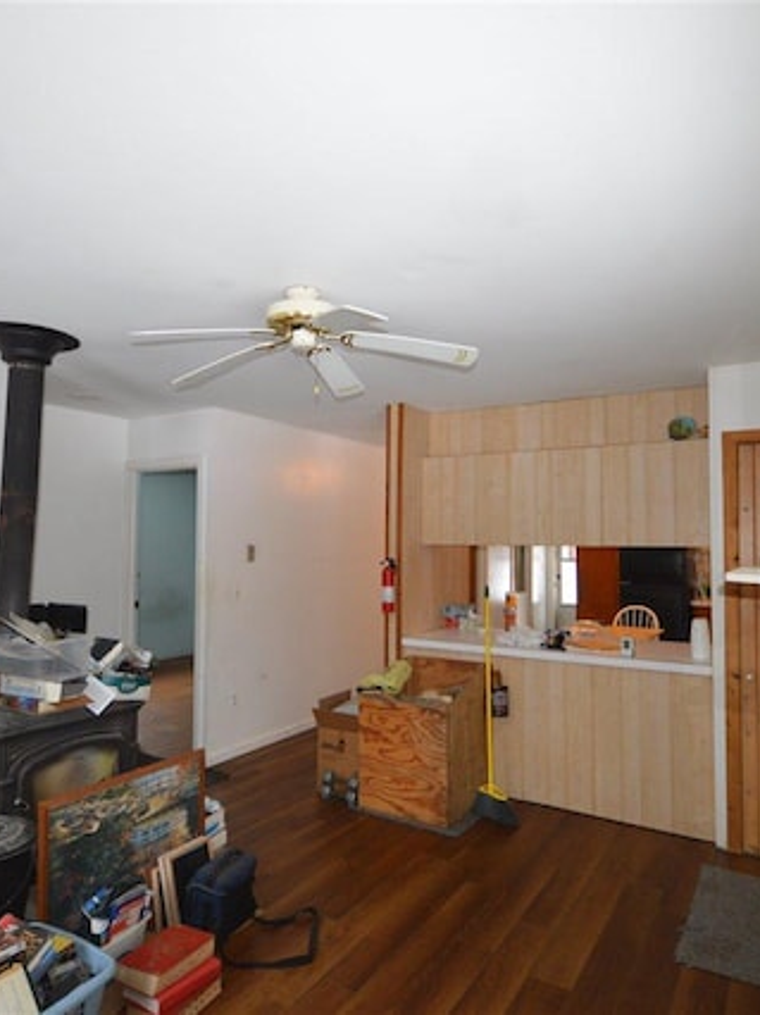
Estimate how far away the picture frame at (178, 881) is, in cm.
251.8
